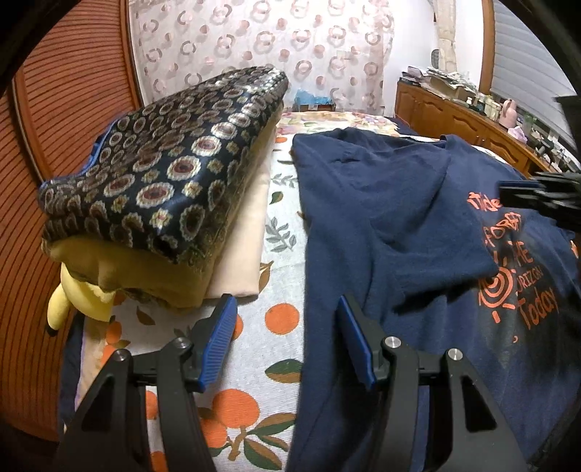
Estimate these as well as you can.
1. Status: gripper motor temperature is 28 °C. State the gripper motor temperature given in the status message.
28 °C
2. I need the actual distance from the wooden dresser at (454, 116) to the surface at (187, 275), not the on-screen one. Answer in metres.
approx. 1.863 metres
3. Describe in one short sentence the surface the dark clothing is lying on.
The clothing lies on a pale cover printed with orange fruit or flower shapes and green leaves.
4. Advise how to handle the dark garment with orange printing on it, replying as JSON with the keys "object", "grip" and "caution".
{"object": "dark garment with orange printing", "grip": "pinch a single layer of fabric gently near an edge", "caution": "lift slowly so the cloth does not snag or bunch up"}
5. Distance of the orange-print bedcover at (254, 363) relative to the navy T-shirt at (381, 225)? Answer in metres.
approx. 0.131 metres
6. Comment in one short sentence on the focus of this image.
Most of the scene is reasonably sharp, but the dark object at the right edge is blurred.
